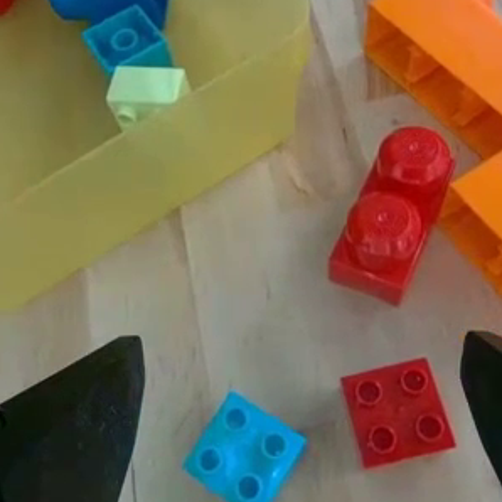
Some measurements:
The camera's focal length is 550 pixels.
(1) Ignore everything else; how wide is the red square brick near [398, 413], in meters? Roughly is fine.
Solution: approximately 0.03 meters
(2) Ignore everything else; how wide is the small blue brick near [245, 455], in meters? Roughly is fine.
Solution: approximately 0.03 meters
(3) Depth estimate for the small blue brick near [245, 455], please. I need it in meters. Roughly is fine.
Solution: approximately 0.19 meters
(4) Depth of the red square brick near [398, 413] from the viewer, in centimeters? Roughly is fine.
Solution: approximately 19 centimeters
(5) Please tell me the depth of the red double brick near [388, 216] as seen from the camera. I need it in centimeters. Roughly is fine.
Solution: approximately 20 centimeters
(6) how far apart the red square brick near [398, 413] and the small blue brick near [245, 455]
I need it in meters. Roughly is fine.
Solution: approximately 0.05 meters
